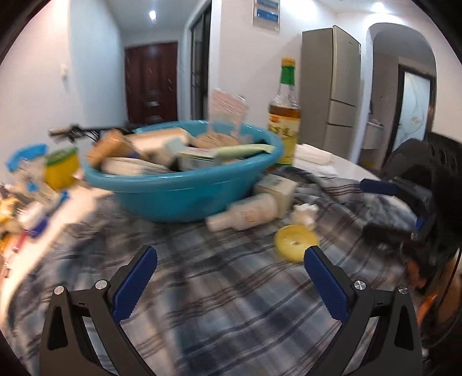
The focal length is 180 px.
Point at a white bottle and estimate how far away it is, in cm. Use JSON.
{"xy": [259, 209], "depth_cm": 22.7}
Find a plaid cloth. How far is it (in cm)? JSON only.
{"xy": [222, 306], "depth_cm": 14.9}
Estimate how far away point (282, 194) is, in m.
0.246
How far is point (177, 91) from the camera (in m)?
3.320
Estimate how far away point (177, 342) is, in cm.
10.4
